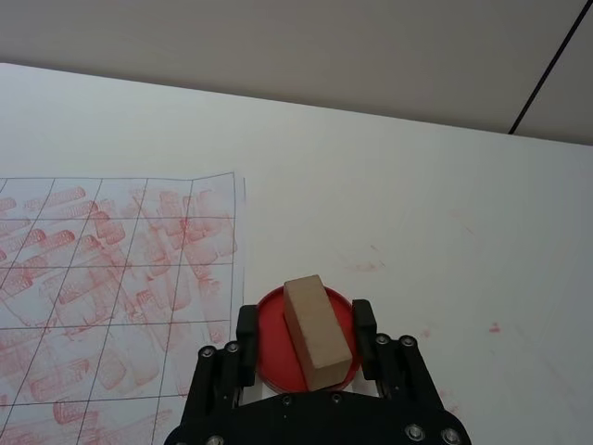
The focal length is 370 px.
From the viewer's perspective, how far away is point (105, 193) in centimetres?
24.5

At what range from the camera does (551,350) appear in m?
0.208

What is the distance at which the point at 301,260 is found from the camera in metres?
0.229

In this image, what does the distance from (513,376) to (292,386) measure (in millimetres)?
123

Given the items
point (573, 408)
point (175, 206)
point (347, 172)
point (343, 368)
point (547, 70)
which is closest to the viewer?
point (343, 368)

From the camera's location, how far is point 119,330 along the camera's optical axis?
18.7 cm

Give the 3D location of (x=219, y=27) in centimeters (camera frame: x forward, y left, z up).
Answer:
(31.2, 6.8, 16.9)

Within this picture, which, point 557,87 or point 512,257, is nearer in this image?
point 512,257

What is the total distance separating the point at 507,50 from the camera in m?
0.313

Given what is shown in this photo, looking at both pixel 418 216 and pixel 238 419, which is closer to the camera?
pixel 238 419

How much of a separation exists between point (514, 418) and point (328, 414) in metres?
0.133

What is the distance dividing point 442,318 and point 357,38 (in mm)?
239

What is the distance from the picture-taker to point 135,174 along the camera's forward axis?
0.259m

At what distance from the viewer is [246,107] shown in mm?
328

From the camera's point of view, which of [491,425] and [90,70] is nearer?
[491,425]

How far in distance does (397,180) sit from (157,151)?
0.186 meters

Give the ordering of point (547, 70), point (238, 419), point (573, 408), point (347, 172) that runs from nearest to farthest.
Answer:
point (238, 419)
point (573, 408)
point (347, 172)
point (547, 70)

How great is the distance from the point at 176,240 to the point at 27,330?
0.087 metres

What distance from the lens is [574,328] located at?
0.219 meters

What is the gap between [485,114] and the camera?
36.1cm

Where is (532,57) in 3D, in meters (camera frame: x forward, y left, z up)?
(0.318, -0.206, 0.146)

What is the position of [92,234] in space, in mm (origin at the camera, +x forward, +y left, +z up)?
(224, 127, -7)

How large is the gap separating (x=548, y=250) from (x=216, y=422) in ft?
0.844
